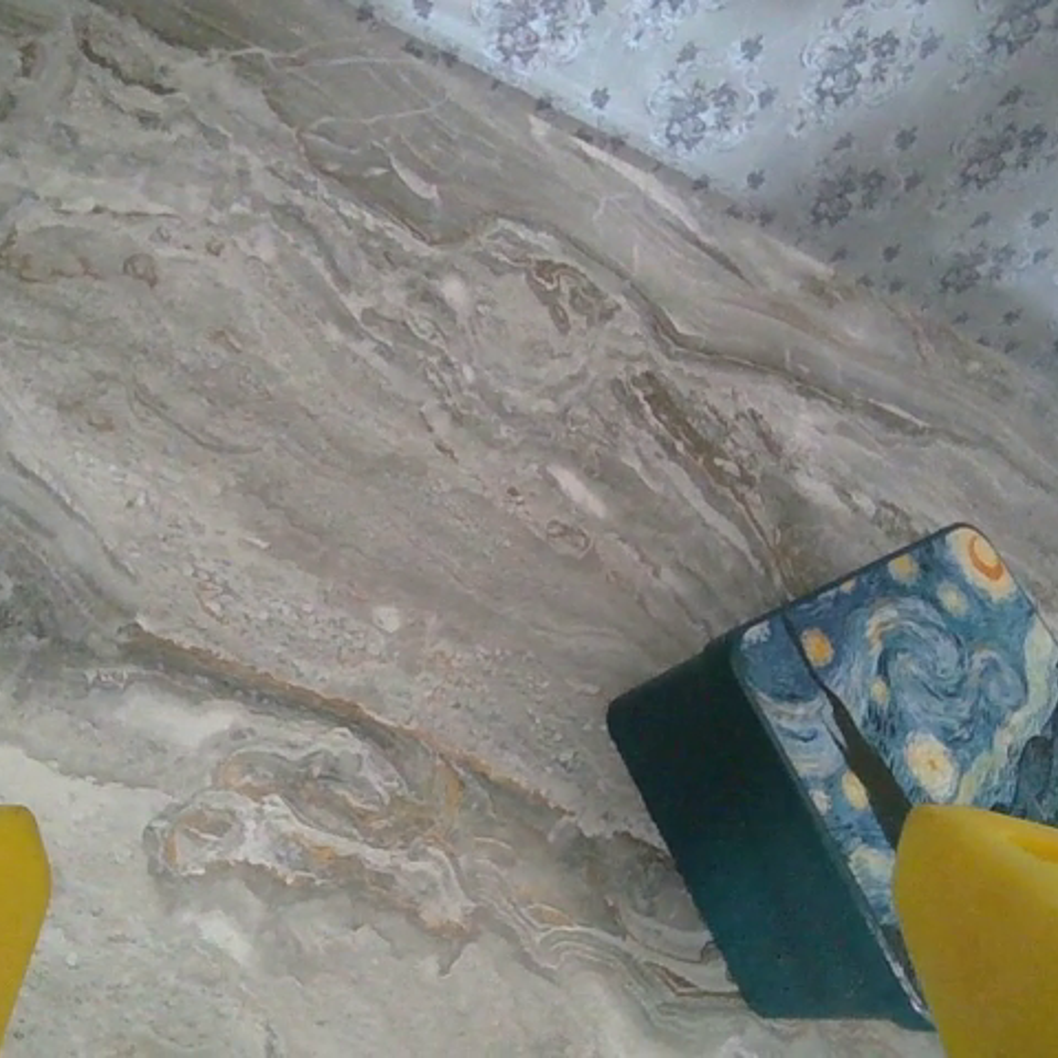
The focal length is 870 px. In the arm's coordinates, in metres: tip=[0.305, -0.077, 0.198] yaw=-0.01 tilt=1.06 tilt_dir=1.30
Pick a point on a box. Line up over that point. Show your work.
Box: at (889, 794)
Spot straight below the gripper: (182, 978)
Offset right in the picture ≈ 0.199 m
Offset up in the picture ≈ 0.055 m
Picture right, in the arm's axes = (cos(yaw), sin(yaw)) = (cos(-0.01), sin(-0.01)) = (1.000, -0.010)
Picture up, in the arm's axes = (-sin(yaw), cos(yaw)) = (0.010, 1.000)
Move = offset right × picture right + offset up × picture up = 0.199 × (1.000, -0.010) + 0.055 × (0.010, 1.000) = (0.200, 0.053) m
Goal = tip + move = (0.305, -0.077) + (0.200, 0.053) = (0.505, -0.024) m
Distance to move = √(0.200² + 0.053²) = 0.207 m
Already lined up (within 0.02 m)? 0.207 ≥ 0.02, so no
